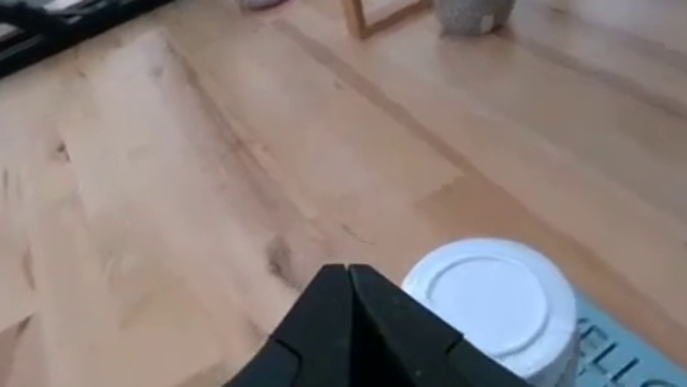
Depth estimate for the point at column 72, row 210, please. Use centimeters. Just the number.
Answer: 40.4
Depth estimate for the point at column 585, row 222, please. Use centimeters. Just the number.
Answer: 30.7
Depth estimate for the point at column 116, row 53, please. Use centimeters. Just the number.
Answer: 57.9
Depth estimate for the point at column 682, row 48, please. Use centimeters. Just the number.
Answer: 40.0
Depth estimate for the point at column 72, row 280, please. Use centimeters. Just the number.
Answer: 35.0
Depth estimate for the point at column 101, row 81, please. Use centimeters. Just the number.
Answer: 54.0
